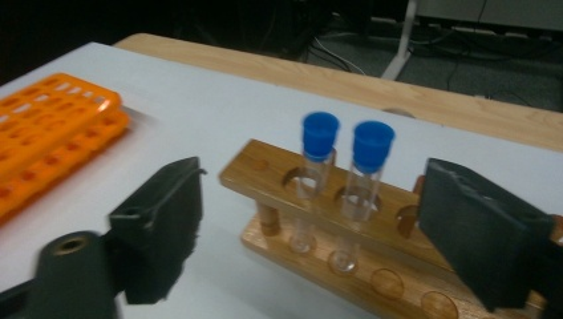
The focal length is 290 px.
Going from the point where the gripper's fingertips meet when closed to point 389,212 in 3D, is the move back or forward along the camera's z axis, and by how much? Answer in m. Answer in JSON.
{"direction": "forward", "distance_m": 0.024}

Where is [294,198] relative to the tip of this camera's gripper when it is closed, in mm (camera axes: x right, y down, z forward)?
(-2, 11, 35)

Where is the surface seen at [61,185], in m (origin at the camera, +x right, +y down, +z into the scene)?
(-0.218, 0.025, 0.286)

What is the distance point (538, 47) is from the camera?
1564 mm

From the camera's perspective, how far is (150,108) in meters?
0.368

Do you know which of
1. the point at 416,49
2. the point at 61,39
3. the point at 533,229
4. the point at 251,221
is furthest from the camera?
the point at 416,49

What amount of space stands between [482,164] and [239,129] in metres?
0.242

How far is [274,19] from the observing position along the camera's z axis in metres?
1.446

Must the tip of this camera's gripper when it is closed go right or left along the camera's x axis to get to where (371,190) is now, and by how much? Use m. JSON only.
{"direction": "right", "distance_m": 0.033}

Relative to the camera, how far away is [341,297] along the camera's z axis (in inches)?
7.50

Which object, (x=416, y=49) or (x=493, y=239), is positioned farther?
(x=416, y=49)

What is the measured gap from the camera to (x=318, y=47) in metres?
1.804

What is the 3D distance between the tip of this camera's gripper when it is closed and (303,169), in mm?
33

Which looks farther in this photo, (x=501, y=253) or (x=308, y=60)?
(x=308, y=60)

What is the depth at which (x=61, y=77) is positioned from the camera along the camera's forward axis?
34.1 cm

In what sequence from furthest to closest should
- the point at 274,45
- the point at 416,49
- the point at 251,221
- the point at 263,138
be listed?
the point at 416,49 > the point at 274,45 > the point at 263,138 > the point at 251,221

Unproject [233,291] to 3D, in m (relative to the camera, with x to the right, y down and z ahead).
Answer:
(-0.033, 0.092, 0.201)

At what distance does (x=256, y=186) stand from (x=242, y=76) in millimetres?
324

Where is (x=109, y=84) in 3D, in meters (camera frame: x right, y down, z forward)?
(-0.251, -0.111, 0.420)

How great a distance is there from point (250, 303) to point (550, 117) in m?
0.379

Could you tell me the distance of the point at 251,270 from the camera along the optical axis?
21.0cm

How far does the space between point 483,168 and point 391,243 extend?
190 mm

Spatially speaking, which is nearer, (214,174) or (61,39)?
(214,174)

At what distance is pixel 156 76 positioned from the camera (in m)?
0.423

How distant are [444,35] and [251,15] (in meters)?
1.178

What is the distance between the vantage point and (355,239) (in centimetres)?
13.6

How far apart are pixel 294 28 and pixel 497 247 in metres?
1.686
